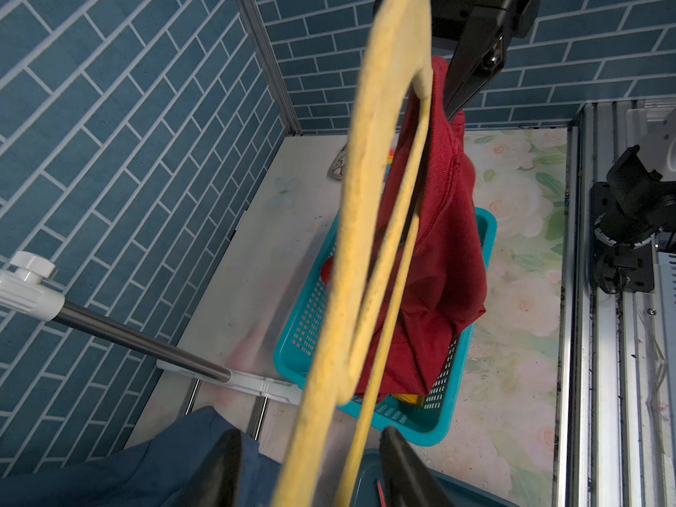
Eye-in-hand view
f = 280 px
Query: Which one is less deep in the scene, the spot at pixel (102, 214) or the spot at pixel (606, 153)? Answer in a sentence.
Result: Depth-wise, of the spot at pixel (102, 214) and the spot at pixel (606, 153), the nearer is the spot at pixel (102, 214).
Query: Which one is less deep in the scene, the spot at pixel (65, 382) or the spot at pixel (532, 212)? Answer in a sentence.
Result: Depth-wise, of the spot at pixel (65, 382) and the spot at pixel (532, 212), the nearer is the spot at pixel (65, 382).
Query: Which one is less deep in the scene, the spot at pixel (456, 336) or the spot at pixel (475, 347)? Answer in a sentence.
Result: Depth-wise, of the spot at pixel (456, 336) and the spot at pixel (475, 347), the nearer is the spot at pixel (456, 336).
Query: Guess how far the spot at pixel (319, 125) is from the lens. Answer in a sentence.
Result: Looking through the camera, the spot at pixel (319, 125) is about 0.905 m away.
Query: Calculate the distance from the spot at pixel (102, 214) to the spot at pixel (532, 212). Answer in a sentence.
Result: A string stretched from the spot at pixel (102, 214) to the spot at pixel (532, 212) would measure 0.786 m.
Query: what is distance between the spot at pixel (319, 125) and the spot at pixel (456, 336)
Reply in plain English.
Result: Straight-line distance, the spot at pixel (319, 125) to the spot at pixel (456, 336): 0.727 m.
